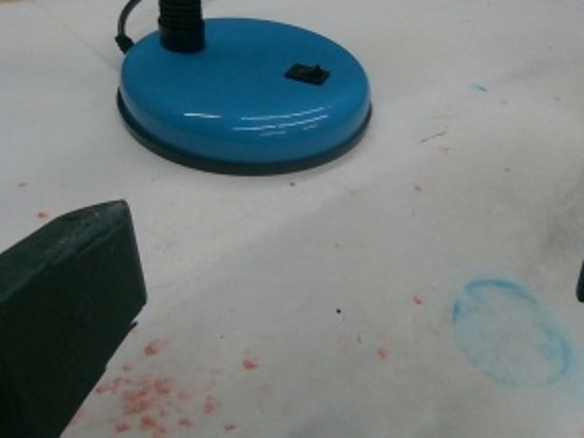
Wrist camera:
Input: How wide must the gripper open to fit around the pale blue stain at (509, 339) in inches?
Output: ~1.8 inches
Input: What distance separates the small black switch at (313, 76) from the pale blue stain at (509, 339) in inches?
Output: ~6.7 inches
